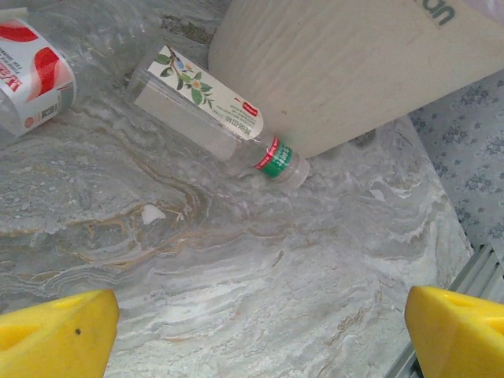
(1) With x counting up from the image's left edge, would assigning the bottle located at column 170, row 88's x to the white printed label located at column 37, row 80 by mistake give an x that is too small or too large?
Solution: too large
(2) Suppose someone pokes the white printed label located at column 37, row 80 so it slides right in the picture; does it go away from the centre or toward the centre of the frame?
Solution: toward the centre
(3) Which side of the bottle located at column 170, row 88 do I put my fingers on to slide it farther from the gripper, right or left, in the camera view?
Solution: right
